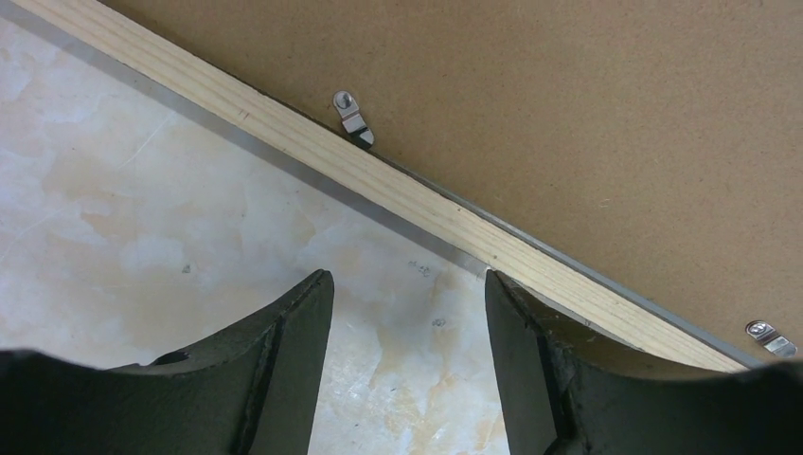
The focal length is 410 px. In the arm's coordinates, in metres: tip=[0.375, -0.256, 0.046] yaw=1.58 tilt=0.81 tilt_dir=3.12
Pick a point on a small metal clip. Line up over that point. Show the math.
Small metal clip: at (344, 101)
Going straight down, the gripper lands at: (406, 268)
Gap right in the picture ≈ -0.024 m
Gap up in the picture ≈ 0.068 m
Picture right, in the arm's axes = (cos(yaw), sin(yaw)) = (cos(1.58), sin(1.58)) = (-0.009, 1.000)
Picture up, in the arm's axes = (-sin(yaw), cos(yaw)) = (-1.000, -0.009)
Move = gap right × picture right + gap up × picture up = -0.024 × (-0.009, 1.000) + 0.068 × (-1.000, -0.009) = (-0.068, -0.025) m
New position = tip + move = (0.375, -0.256) + (-0.068, -0.025) = (0.307, -0.281) m
Distance to move = √((-0.068)² + (-0.025)²) = 0.072 m
Already lined up (within 0.02 m)? 0.072 ≥ 0.02, so no
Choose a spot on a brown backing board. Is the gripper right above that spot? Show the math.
Brown backing board: at (600, 116)
Going straight down, the gripper lands at: (406, 268)
Gap right in the picture ≈ 0.080 m
Gap up in the picture ≈ 0.064 m
Picture right, in the arm's axes = (cos(yaw), sin(yaw)) = (cos(1.58), sin(1.58)) = (-0.009, 1.000)
Picture up, in the arm's axes = (-sin(yaw), cos(yaw)) = (-1.000, -0.009)
Move = gap right × picture right + gap up × picture up = 0.080 × (-0.009, 1.000) + 0.064 × (-1.000, -0.009) = (-0.065, 0.079) m
New position = tip + move = (0.375, -0.256) + (-0.065, 0.079) = (0.310, -0.177) m
Distance to move = √((-0.065)² + 0.079²) = 0.102 m
Lined up (within 0.02 m)? 0.102 ≥ 0.02, so no
